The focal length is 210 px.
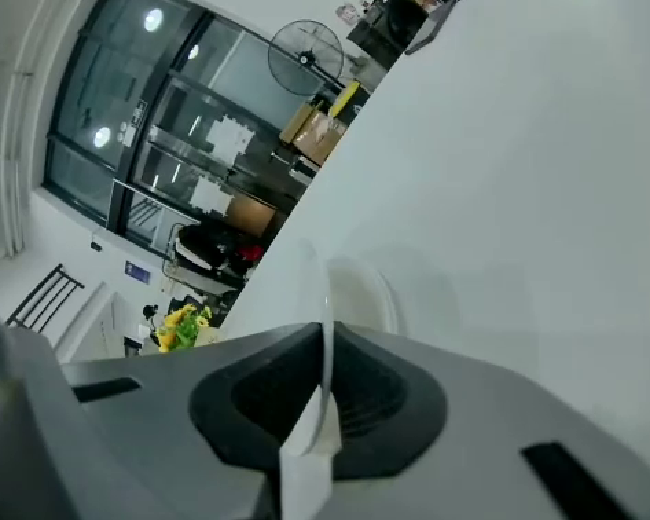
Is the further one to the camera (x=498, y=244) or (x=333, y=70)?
(x=333, y=70)

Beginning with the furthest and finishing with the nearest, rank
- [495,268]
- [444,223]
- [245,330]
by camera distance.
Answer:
1. [245,330]
2. [444,223]
3. [495,268]

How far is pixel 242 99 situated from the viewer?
2.038 meters

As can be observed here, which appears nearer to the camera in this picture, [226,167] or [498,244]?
[498,244]

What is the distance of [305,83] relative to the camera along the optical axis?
2.062 m

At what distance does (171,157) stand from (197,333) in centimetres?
288.3

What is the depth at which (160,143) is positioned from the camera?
207.1 centimetres

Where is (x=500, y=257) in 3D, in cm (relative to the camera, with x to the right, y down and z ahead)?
(9.1, 0.2, 8.9)

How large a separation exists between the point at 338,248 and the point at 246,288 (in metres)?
0.438

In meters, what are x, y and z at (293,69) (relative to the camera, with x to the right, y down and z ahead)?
(-0.424, -2.367, 1.931)

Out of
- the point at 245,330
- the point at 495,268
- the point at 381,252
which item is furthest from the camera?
the point at 245,330

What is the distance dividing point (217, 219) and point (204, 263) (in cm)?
76.8

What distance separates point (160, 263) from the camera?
2864 millimetres

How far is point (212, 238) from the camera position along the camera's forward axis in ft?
8.400

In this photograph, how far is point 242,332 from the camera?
436mm

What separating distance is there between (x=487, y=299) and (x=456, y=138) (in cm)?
12.8

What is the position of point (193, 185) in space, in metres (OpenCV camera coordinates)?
(-1.879, -0.993, 2.518)

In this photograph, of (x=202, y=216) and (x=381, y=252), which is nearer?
(x=381, y=252)

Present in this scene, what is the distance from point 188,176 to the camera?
2437 millimetres

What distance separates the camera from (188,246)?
2.406 metres

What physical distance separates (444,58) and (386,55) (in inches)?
85.82

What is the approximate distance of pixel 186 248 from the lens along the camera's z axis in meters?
2.380

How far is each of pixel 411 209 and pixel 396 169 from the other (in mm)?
62
